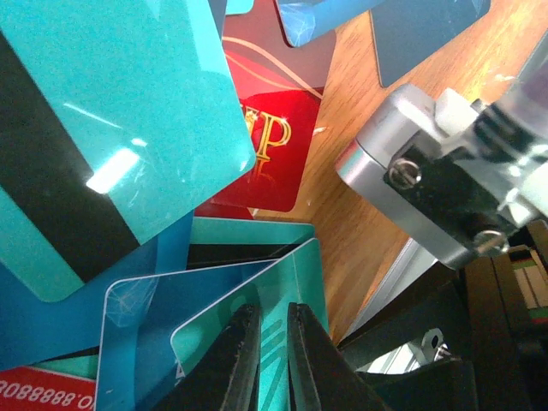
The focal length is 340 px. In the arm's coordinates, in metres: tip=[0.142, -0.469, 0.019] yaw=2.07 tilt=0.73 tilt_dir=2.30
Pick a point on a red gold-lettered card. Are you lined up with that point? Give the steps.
Red gold-lettered card: pixel (270, 145)
Where the gripper would land, going straight down: (257, 309)
Error right in the picture ≈ 0.006 m
Error up in the picture ≈ 0.048 m
Picture right, in the arm's axes = (cos(yaw), sin(yaw)) = (cos(2.07), sin(2.07)) = (-0.479, 0.878)
Picture up, in the arm's axes = (-sin(yaw), cos(yaw)) = (-0.878, -0.479)
Move = error right · picture right + error up · picture up = 0.006 · (-0.479, 0.878) + 0.048 · (-0.878, -0.479) = (-0.045, -0.018) m
Target = tip + move = (0.142, -0.469) + (-0.045, -0.018) = (0.097, -0.487) m
Distance to move = √((-0.045)² + (-0.018)²) = 0.048 m
Lined up (within 0.02 m)? 0.048 ≥ 0.02, so no
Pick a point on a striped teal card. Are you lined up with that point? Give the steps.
Striped teal card: pixel (288, 278)
Where the gripper would land, going straight down: (257, 309)
Error right in the picture ≈ 0.012 m
Error up in the picture ≈ 0.006 m
Picture right, in the arm's axes = (cos(yaw), sin(yaw)) = (cos(2.07), sin(2.07)) = (-0.479, 0.878)
Picture up, in the arm's axes = (-sin(yaw), cos(yaw)) = (-0.878, -0.479)
Move = error right · picture right + error up · picture up = 0.012 · (-0.479, 0.878) + 0.006 · (-0.878, -0.479) = (-0.011, 0.008) m
Target = tip + move = (0.142, -0.469) + (-0.011, 0.008) = (0.131, -0.461) m
Distance to move = √((-0.011)² + 0.008²) = 0.014 m
Lined up (within 0.02 m)? 0.014 < 0.02, so yes
